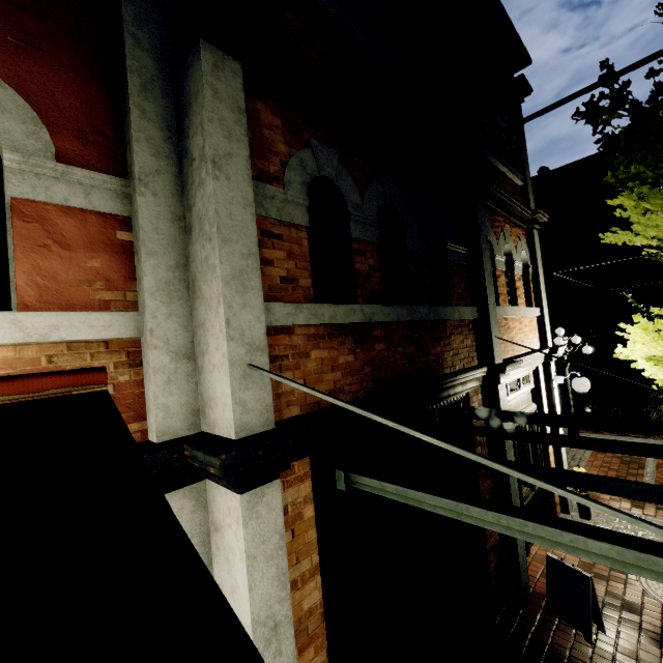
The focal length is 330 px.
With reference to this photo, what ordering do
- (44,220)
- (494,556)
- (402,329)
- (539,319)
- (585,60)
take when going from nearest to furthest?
(44,220), (402,329), (494,556), (539,319), (585,60)

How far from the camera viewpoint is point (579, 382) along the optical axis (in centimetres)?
651

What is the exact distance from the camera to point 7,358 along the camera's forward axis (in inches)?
69.9

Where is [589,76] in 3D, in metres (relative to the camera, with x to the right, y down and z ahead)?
(55.36, -54.69, 71.00)

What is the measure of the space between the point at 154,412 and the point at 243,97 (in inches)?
86.1

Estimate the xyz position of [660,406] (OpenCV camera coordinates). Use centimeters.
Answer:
(1411, 322, 1422)

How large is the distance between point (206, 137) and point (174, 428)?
1869 millimetres

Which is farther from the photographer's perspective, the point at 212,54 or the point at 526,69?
the point at 526,69

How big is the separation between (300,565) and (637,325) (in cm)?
711

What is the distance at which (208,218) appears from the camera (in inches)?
82.7

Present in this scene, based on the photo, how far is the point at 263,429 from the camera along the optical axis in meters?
2.12

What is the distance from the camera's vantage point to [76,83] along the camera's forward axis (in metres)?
2.12

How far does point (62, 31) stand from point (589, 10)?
10536 centimetres

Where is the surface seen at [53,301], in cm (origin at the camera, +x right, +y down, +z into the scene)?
(-162, -17, 193)

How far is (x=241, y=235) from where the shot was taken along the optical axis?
7.06 feet

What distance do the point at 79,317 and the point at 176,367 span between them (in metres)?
0.61

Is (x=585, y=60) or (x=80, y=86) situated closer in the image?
(x=80, y=86)

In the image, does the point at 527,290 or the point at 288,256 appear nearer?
the point at 288,256

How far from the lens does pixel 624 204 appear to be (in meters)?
5.34

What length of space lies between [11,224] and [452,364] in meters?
4.33

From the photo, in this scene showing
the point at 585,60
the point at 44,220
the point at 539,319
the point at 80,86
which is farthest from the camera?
the point at 585,60

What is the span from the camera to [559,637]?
4148 mm

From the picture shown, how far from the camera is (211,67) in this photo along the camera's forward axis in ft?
6.96
